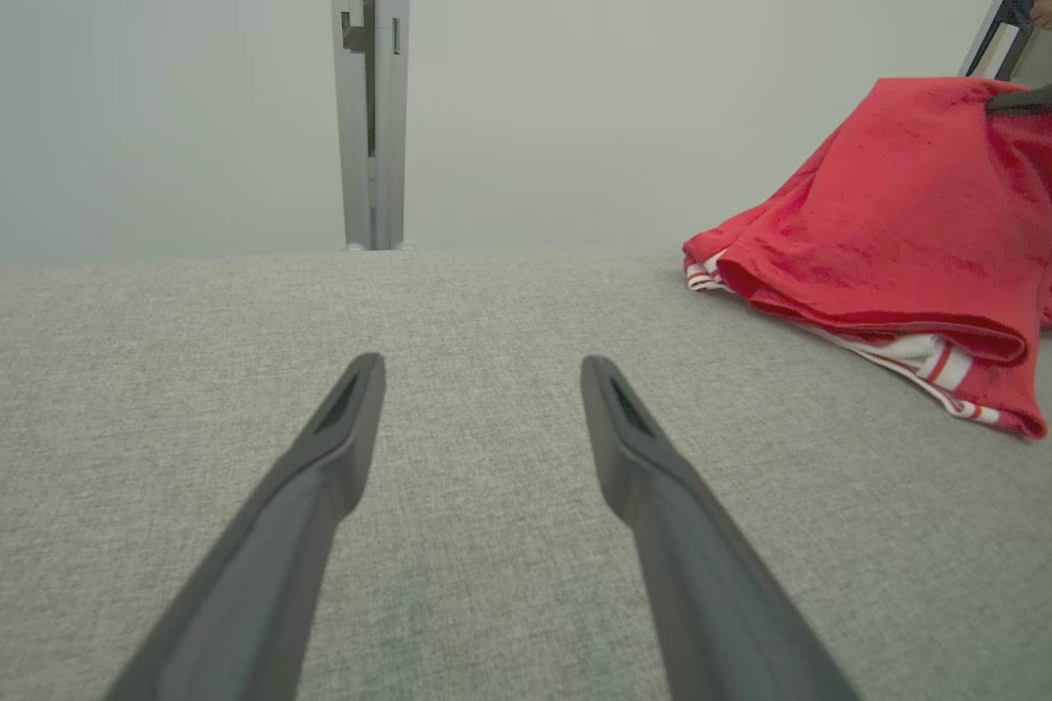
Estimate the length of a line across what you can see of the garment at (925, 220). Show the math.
True span: about 17.1 cm
Edge pixels: (861, 354), (992, 81)
Span in the image = sqrt((992 - 861)^2 + (354 - 81)^2) = 303 px
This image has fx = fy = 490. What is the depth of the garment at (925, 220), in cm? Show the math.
Depth = focal length * true span / span in the image = 490 * 17.1 / 303 = 27.7 cm
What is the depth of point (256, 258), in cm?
32.3
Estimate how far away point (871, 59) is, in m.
0.718
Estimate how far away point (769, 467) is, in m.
0.191
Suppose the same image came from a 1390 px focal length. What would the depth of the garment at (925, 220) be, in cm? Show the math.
Depth = focal length * true span / span in the image = 1390 * 17.1 / 303 = 78.4 cm
